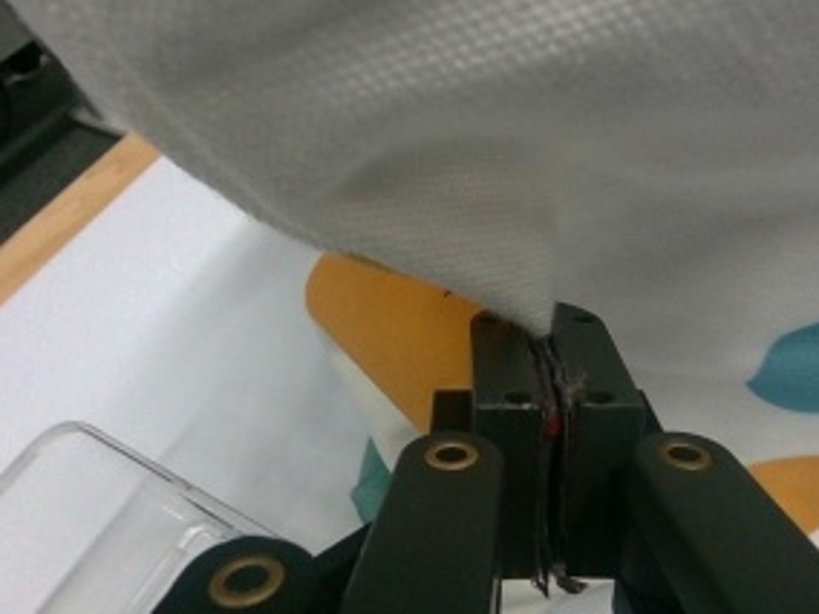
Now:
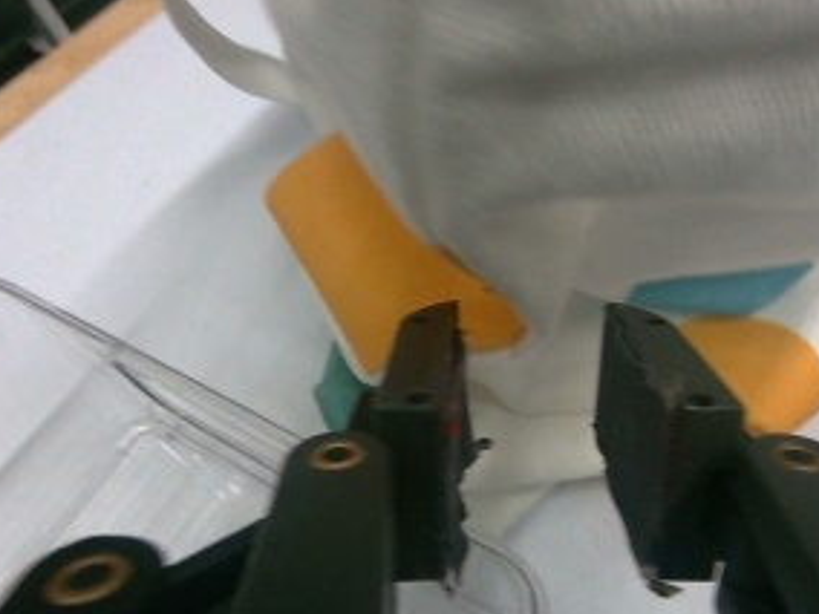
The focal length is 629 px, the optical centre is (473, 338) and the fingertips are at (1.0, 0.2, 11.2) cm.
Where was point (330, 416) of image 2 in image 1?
[365, 514]
